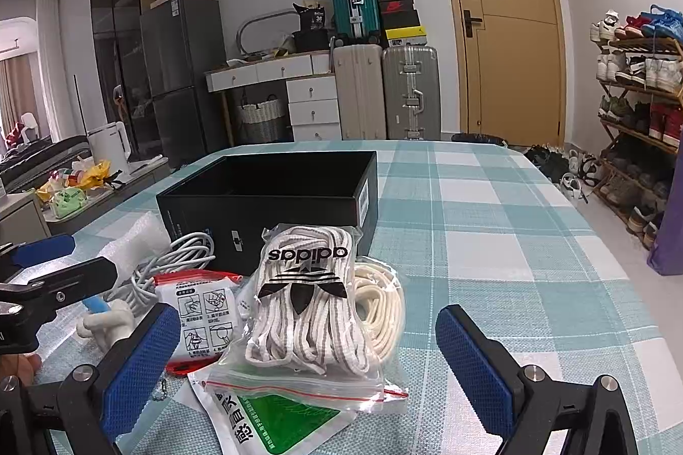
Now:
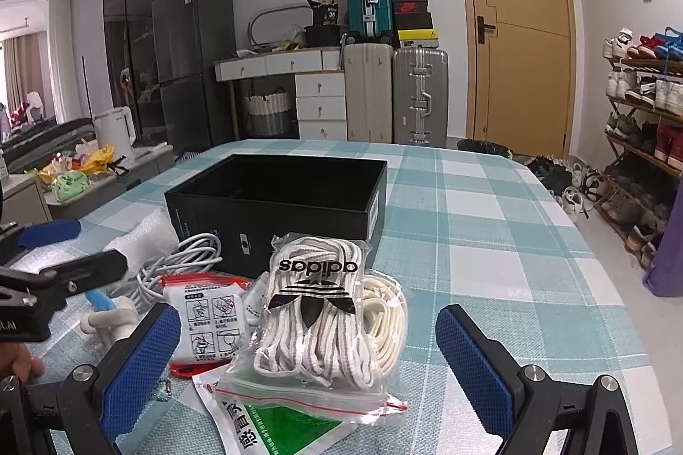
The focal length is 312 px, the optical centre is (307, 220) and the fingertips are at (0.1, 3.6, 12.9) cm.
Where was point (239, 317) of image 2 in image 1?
[231, 310]
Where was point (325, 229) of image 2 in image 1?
[314, 218]
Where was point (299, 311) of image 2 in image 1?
[289, 298]
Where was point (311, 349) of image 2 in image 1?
[302, 336]
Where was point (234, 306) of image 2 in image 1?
[226, 300]
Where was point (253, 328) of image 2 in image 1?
[246, 321]
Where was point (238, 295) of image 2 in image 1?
[229, 288]
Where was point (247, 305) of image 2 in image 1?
[241, 300]
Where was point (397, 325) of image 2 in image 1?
[393, 311]
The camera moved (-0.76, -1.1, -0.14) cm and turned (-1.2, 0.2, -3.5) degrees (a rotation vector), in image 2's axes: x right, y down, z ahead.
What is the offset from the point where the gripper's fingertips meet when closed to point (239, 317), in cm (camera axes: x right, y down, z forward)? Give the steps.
Same point in image 1: (231, 310)
Lens distortion: small
Corrected for the turn = (231, 310) rotated by (1.2, -0.2, 3.5) degrees = (225, 298)
Shift in y = 298 - 317 = -19 px
Pixels from centre = 298 - 220 = 78 px
Depth = (focal length × move down - pixels from centre × move ahead) / shift = (312 × (-1.1) - 78 × (-0.14)) / (-19) = (-343.2 - (-10.92)) / (-19) = -332.28 / (-19) = 17.5 cm
Right of the camera ≈ -4.0 cm
Down from the camera ≈ 5.7 cm
Offset = (right, down, depth) - fingertips = (-4.0, 5.7, 17.5) - (0.1, 3.6, 12.9) = (-4.1, 2.1, 4.6) cm
Between the fingers? no
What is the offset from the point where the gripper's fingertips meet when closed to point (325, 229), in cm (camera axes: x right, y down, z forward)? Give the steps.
Same point in image 1: (314, 218)
Lens distortion: small
Corrected for the turn = (314, 218) rotated by (1.2, -0.2, 3.5) degrees = (313, 212)
Shift in y = 212 - 229 = -17 px
Pixels from centre = 212 - 220 = -8 px
Depth = (focal length × move down - pixels from centre × move ahead) / shift = (312 × (-1.1) - (-8) × (-0.14)) / (-17) = (-343.2 - 1.12) / (-17) = -344.32 / (-17) = 20.3 cm
Right of the camera = (x - centre x) × depth / focal length = (325 - 307) × 20.3 / 312 = 1.2 cm
Down from the camera = (y - centre y) × depth / focal length = (229 - 220) × 20.3 / 312 = 0.6 cm
Offset = (right, down, depth) - fingertips = (1.2, 0.6, 20.3) - (0.1, 3.6, 12.9) = (1.1, -3.0, 7.4) cm
Between the fingers? no
